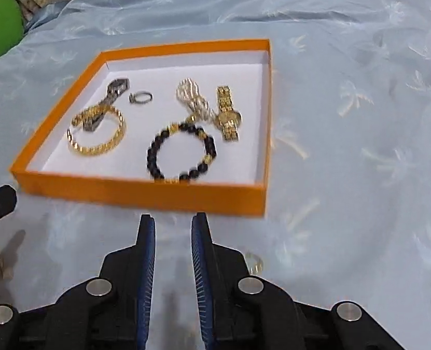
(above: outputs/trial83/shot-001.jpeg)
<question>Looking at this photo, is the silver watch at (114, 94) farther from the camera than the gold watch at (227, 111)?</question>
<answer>yes</answer>
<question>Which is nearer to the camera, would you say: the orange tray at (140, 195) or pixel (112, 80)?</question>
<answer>the orange tray at (140, 195)</answer>
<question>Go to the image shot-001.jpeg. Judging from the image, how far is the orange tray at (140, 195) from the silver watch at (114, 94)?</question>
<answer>16.8cm</answer>
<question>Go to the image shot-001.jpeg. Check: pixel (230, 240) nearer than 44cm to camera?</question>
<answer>yes</answer>
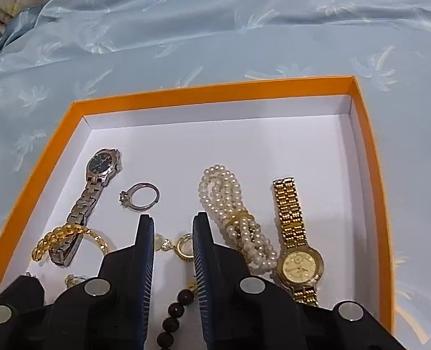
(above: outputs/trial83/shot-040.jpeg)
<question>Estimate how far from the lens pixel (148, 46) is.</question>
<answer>30.9cm</answer>
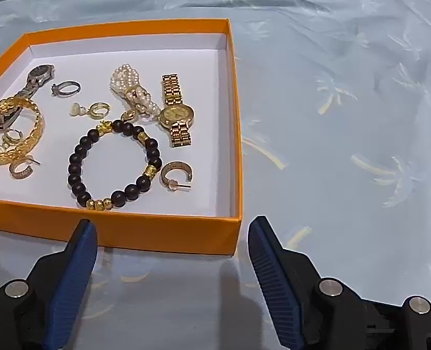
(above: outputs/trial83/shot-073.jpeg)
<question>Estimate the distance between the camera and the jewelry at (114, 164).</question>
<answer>18.7cm</answer>
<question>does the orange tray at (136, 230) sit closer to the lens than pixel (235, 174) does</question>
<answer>yes</answer>
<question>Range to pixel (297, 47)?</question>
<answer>29.5cm</answer>
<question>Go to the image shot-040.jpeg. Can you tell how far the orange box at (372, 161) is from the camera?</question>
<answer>14.8cm</answer>
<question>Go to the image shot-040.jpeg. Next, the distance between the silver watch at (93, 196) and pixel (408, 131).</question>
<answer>21.1cm</answer>
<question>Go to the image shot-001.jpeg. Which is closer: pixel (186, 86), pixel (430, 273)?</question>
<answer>pixel (430, 273)</answer>
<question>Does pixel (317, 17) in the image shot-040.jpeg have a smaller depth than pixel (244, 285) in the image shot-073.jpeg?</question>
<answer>no</answer>
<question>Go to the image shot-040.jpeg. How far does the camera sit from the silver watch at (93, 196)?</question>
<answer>20.1cm</answer>
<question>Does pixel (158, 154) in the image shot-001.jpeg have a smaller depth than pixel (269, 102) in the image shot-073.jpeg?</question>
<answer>no</answer>
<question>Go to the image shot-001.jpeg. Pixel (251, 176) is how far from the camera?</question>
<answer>24.1cm</answer>
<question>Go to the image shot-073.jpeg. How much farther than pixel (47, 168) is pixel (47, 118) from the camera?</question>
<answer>3.5cm</answer>
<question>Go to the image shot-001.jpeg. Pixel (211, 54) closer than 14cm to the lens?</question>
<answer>no</answer>
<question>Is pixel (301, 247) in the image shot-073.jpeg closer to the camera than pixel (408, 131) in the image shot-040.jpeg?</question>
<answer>yes</answer>
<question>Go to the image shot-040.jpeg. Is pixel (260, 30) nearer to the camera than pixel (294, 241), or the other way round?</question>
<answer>pixel (294, 241)</answer>
